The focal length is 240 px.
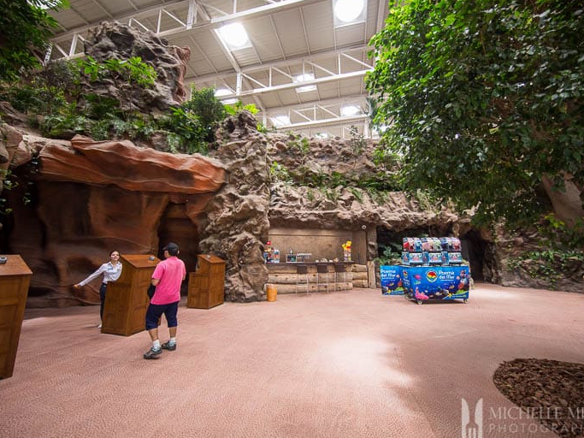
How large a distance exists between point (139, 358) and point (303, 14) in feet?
52.7

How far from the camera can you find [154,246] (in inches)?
333

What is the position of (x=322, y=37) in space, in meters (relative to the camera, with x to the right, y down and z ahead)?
(1.88, -10.64, 14.18)

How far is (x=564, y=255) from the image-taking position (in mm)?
9344

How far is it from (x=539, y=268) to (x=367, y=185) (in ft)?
26.8

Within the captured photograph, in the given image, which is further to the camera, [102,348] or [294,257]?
[294,257]

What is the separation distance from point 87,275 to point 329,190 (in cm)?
918

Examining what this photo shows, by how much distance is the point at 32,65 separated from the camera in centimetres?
715

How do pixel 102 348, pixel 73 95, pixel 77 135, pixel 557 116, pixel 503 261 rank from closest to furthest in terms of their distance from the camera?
pixel 557 116 < pixel 102 348 < pixel 77 135 < pixel 73 95 < pixel 503 261

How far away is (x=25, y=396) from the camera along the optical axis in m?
2.69

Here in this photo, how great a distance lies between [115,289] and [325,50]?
16.4 metres

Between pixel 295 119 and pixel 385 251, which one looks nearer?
pixel 385 251

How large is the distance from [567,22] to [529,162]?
45.7 inches

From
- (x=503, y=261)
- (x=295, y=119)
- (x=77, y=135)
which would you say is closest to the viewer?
(x=77, y=135)

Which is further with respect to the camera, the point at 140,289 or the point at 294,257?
the point at 294,257

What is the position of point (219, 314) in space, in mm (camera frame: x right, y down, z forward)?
(-1787, 2395, 6221)

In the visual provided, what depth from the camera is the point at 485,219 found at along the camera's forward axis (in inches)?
137

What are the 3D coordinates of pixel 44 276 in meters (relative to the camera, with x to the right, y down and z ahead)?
(-7.13, 1.67, 7.46)

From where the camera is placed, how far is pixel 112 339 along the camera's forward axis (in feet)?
14.5

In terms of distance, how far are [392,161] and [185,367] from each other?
39.3ft

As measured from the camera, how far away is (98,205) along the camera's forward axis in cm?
771

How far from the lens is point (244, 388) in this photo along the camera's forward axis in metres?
2.79

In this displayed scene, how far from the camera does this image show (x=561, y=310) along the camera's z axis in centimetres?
633
